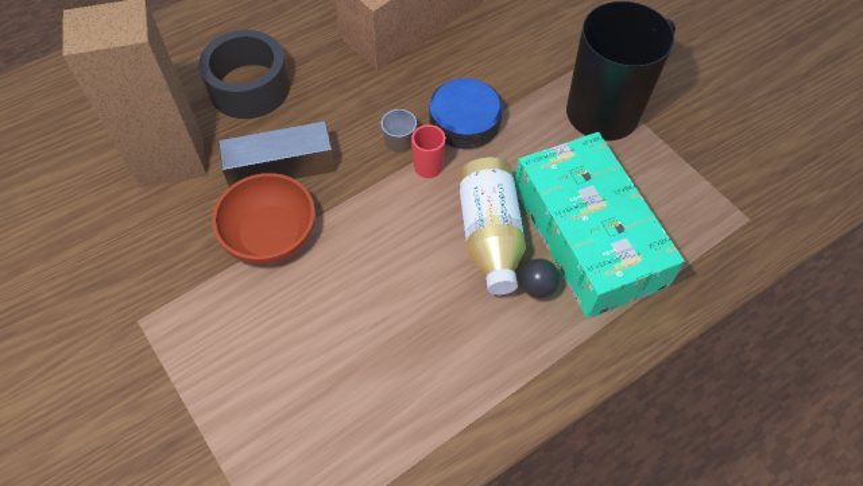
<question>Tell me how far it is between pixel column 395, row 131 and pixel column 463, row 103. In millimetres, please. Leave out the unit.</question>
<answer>86</answer>
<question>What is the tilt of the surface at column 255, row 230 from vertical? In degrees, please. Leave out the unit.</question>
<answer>90</answer>
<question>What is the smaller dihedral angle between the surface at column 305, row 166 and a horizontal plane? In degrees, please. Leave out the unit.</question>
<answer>90</answer>
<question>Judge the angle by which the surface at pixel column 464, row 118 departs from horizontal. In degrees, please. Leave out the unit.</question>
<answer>0</answer>
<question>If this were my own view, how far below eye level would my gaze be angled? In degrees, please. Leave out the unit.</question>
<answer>60</answer>
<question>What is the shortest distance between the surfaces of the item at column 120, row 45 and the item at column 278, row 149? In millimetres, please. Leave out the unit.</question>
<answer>24</answer>
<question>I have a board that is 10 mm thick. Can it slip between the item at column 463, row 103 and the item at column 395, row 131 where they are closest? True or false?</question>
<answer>True.</answer>
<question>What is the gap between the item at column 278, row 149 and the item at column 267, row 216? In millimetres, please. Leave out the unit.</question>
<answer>9</answer>
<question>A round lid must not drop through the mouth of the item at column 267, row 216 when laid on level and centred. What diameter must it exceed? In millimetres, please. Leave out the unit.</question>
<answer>99</answer>
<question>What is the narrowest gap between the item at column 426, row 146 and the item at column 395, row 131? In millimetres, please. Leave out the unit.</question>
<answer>14</answer>
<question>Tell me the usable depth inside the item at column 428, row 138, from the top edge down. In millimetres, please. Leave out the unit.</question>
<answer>46</answer>
